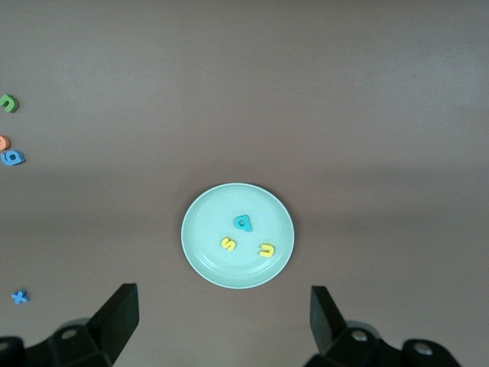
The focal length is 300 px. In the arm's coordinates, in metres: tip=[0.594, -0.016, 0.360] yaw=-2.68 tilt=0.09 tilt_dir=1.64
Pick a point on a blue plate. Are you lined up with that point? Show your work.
Blue plate: pixel (241, 214)
Where the gripper would land: (245, 178)
Gap right in the image ~ -0.007 m
Gap up in the image ~ -0.066 m
Image right, in the arm's axes = (cos(yaw), sin(yaw)) = (cos(-2.68), sin(-2.68)) = (-0.895, -0.445)
Image up, in the arm's axes = (-sin(yaw), cos(yaw)) = (0.445, -0.895)
Move = gap right * image right + gap up * image up = -0.007 * (-0.895, -0.445) + (-0.066) * (0.445, -0.895) = (-0.023, 0.062) m
Goal = tip + move = (0.594, -0.016) + (-0.023, 0.062) = (0.571, 0.046) m
Distance to move = sqrt((-0.023)**2 + 0.062**2) = 0.066 m
Lined up (within 0.02 m)? 0.066 >= 0.02, so no
